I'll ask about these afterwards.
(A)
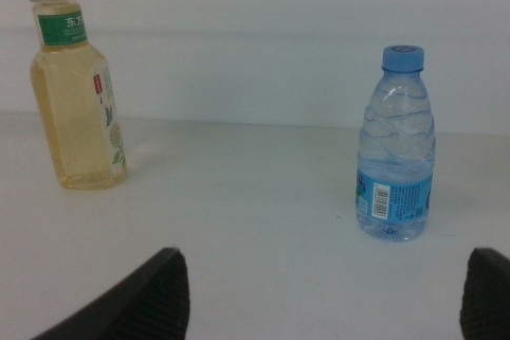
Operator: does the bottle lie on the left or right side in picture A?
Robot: right
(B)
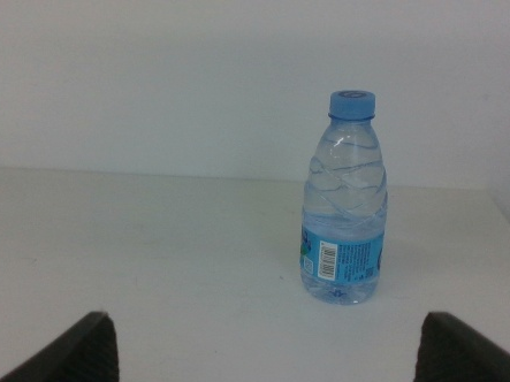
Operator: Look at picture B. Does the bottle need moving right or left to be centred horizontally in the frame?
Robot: left
